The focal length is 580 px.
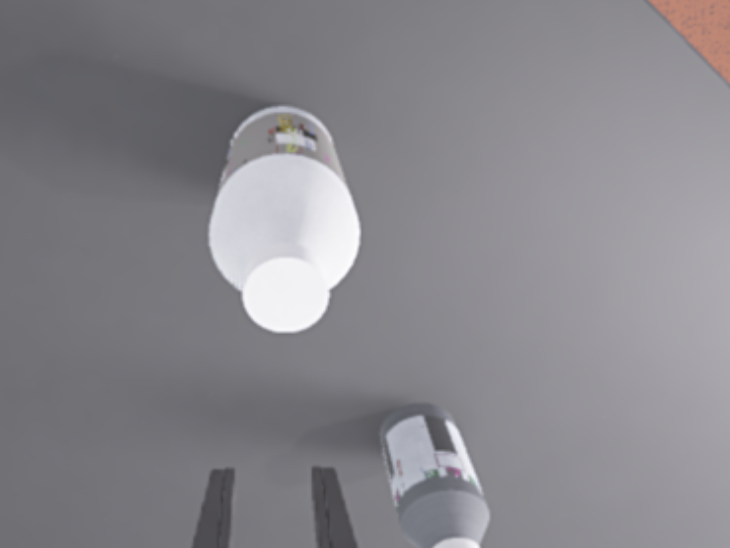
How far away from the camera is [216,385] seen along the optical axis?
0.419 metres

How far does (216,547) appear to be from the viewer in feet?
0.317

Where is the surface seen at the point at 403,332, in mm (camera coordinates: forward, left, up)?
(419, -25, -42)

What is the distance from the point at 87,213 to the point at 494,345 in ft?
0.967

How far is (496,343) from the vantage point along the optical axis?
0.434 m

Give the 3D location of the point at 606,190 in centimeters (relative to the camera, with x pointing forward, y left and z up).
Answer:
(38.9, -14.6, 5.1)

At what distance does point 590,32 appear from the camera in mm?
344

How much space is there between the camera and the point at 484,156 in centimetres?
36.7

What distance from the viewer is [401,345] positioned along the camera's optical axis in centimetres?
42.4

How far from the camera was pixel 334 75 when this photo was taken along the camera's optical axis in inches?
13.07

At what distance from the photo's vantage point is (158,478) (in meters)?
0.454

